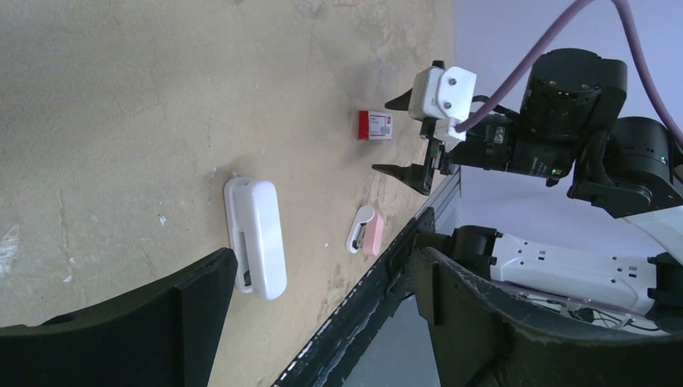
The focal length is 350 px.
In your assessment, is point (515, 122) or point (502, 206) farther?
point (502, 206)

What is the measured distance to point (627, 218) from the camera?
1.075 feet

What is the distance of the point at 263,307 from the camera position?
0.347 metres

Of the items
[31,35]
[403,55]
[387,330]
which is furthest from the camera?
[387,330]

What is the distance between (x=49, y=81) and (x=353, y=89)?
0.309m

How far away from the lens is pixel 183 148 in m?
0.256

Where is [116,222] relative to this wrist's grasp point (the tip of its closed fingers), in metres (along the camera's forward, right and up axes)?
(0.075, -0.142, 0.008)

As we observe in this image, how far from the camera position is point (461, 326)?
97 millimetres

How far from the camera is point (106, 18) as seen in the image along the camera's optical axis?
206 millimetres

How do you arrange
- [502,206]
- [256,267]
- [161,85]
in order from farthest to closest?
[502,206]
[256,267]
[161,85]

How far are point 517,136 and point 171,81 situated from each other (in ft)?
0.986

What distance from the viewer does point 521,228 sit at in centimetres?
82.6

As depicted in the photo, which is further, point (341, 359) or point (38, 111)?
point (341, 359)

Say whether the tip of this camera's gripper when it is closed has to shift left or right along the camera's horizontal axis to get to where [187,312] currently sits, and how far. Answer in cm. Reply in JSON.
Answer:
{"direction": "left", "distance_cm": 3.9}

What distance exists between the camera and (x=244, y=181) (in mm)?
293

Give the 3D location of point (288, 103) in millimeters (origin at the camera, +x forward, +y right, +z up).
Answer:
(343, -57, 92)

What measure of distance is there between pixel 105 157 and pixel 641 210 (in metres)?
0.418

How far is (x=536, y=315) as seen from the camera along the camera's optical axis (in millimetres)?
79

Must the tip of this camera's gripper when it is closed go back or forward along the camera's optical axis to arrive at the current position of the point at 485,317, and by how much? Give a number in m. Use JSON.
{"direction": "back", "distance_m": 0.066}

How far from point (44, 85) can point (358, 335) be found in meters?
0.451

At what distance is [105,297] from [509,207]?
31.91 inches

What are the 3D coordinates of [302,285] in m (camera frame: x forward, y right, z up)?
(0.395, -0.051, -0.100)

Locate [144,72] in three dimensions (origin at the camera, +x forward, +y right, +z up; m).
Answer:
(0.227, -0.134, 0.082)

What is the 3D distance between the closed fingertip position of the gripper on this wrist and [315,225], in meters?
0.255

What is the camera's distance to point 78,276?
0.209m

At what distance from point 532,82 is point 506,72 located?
0.482 meters
